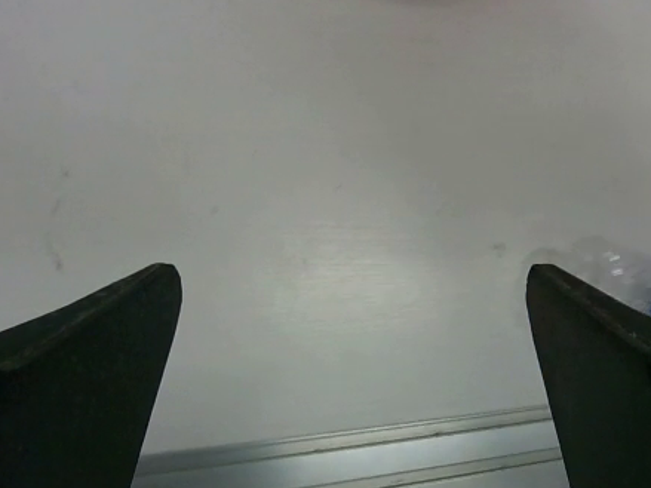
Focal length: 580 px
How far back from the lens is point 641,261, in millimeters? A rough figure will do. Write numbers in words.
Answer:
four hundred forty-six millimetres
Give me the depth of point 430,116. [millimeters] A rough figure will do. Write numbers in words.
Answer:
four hundred twenty-six millimetres
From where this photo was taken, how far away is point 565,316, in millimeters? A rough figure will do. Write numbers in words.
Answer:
one hundred eighteen millimetres
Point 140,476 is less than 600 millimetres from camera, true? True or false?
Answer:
true
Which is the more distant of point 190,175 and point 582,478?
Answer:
point 190,175
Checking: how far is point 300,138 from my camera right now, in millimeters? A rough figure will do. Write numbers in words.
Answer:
four hundred two millimetres
